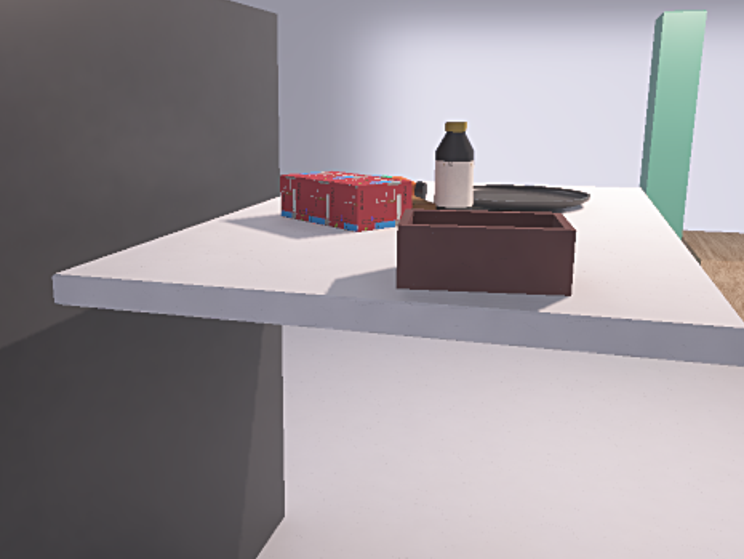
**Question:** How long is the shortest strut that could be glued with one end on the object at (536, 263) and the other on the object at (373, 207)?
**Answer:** 19.1 cm

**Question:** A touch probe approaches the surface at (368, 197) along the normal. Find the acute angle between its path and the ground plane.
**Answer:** 0°

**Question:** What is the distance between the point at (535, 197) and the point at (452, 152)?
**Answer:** 26.4 cm

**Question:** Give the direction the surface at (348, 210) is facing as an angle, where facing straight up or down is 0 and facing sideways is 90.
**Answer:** 90°

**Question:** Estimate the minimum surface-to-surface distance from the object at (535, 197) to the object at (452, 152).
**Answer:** 3.0 cm

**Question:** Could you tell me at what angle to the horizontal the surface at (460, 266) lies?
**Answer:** 90°

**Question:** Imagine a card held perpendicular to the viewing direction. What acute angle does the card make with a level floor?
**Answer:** 76°

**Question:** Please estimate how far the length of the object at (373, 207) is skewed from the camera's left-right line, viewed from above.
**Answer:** 48°

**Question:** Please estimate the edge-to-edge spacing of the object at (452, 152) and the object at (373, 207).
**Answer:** 7.9 cm

